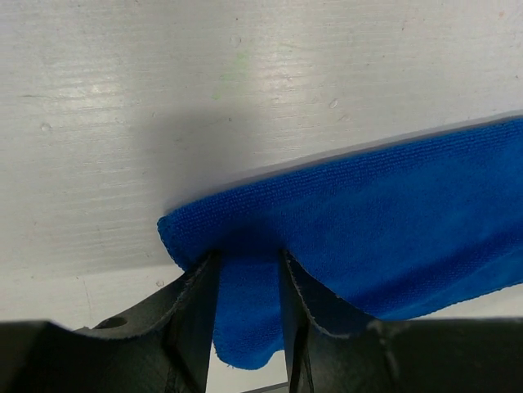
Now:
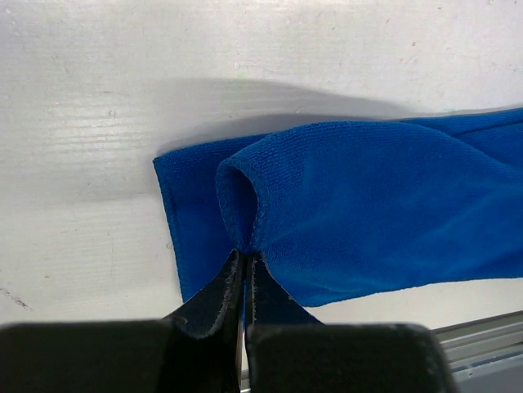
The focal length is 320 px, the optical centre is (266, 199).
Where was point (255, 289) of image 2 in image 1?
on the gripper
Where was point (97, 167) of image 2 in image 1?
[43, 201]
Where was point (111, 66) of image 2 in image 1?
[28, 53]
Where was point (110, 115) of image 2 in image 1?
[45, 130]
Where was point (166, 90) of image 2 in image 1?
[126, 86]
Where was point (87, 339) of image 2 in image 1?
on the gripper
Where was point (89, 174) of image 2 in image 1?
[33, 211]
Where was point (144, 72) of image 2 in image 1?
[85, 60]
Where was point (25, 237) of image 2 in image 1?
out of view
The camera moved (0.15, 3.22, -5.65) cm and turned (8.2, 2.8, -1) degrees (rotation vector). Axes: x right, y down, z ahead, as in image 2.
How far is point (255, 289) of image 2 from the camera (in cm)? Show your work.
Same point in image 1: it moves with the camera, so can't triangulate
Estimated depth ≈ 9.4 cm
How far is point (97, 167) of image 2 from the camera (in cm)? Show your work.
Same point in image 1: (43, 201)
Lens distortion: small
With the camera's turn undone = (43, 201) rotated by (-8.2, -2.8, 1) degrees = (16, 244)
Shift in x = 16 − 97 = -81 px
Pixels from centre = 16 − 266 = -250 px
Depth = (focal length × move right − pixels from centre × move ahead) / shift = (320 × 0.15 − (-250) × (-5.65)) / (-81) = (48 − 1412.5) / (-81) = -1364.5 / (-81) = 16.8 cm
